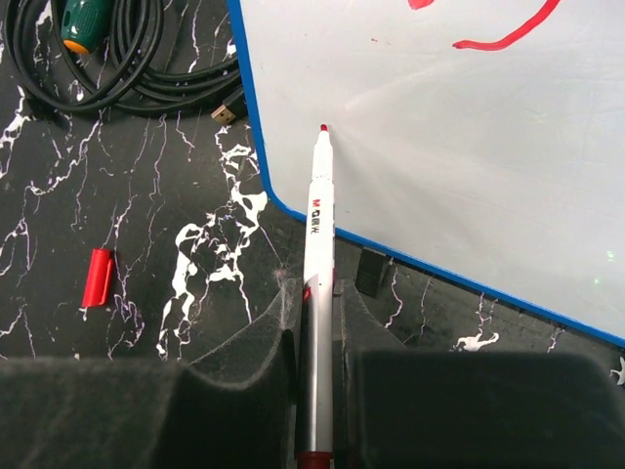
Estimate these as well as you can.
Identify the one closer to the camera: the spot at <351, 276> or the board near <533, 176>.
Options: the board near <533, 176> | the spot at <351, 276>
the board near <533, 176>
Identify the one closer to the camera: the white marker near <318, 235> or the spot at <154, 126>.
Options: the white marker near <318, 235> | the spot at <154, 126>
the white marker near <318, 235>
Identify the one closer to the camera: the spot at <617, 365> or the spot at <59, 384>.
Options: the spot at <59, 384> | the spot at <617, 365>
the spot at <59, 384>
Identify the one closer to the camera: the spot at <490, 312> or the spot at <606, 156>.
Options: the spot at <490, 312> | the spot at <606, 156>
the spot at <606, 156>
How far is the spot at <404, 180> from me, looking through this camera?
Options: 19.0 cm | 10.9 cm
19.0 cm
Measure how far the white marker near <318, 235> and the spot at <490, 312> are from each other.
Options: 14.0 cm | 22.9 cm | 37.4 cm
14.0 cm
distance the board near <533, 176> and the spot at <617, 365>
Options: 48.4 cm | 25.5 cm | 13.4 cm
13.4 cm
